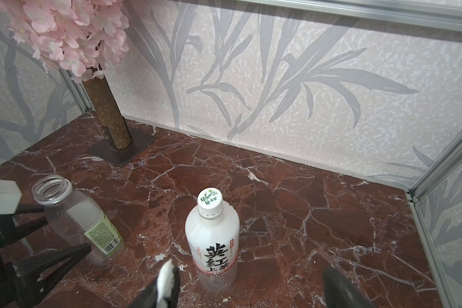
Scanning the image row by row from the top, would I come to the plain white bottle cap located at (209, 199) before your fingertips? yes
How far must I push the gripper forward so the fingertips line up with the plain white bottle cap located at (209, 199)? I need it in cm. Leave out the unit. 13.1
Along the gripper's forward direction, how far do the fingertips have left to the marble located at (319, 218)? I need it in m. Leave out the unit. 0.325
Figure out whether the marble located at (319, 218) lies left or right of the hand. right
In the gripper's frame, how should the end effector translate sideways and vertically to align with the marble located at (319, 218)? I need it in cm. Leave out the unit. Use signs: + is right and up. [17.2, -25.2]
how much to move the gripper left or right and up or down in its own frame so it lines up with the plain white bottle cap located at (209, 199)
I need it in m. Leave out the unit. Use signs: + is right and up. [-0.049, -0.055]
